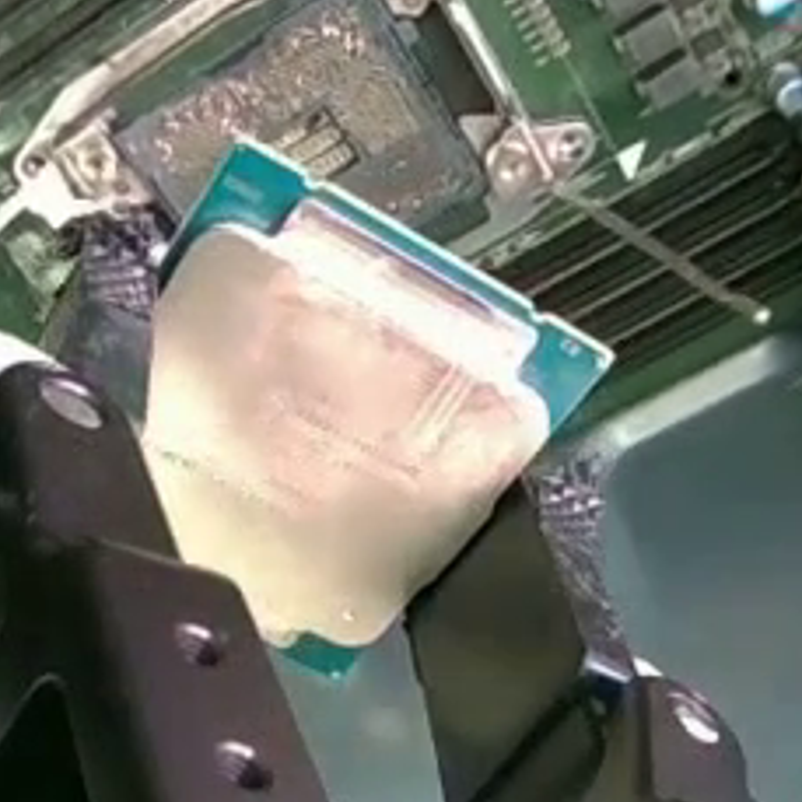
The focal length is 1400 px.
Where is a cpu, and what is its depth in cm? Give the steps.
Pixel: (351, 411)
Edge pixels: (152, 323), (484, 520)
Apparent size = sqrt((484 - 152)^2 + (520 - 323)^2) = 386 px
Actual size: about 4.1 cm
Depth = focal length * actual size / apparent size = 1400 * 4.1 / 386 = 14.9 cm
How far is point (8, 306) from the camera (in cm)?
30.6
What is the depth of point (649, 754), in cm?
11.2
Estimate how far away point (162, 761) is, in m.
0.07
